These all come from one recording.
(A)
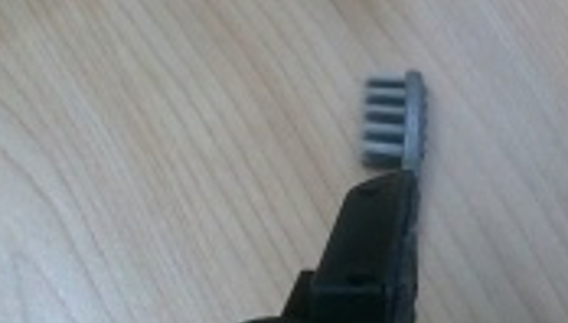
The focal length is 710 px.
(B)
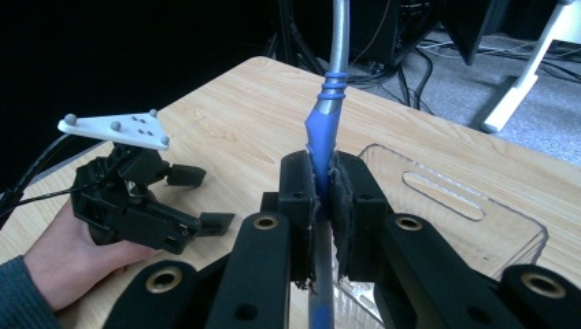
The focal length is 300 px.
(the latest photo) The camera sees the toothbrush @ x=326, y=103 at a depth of 98 mm.
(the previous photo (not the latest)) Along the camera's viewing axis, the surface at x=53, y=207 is 203 mm out.
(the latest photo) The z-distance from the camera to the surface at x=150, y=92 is 1065 mm.
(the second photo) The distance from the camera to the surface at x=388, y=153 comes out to 205 mm.
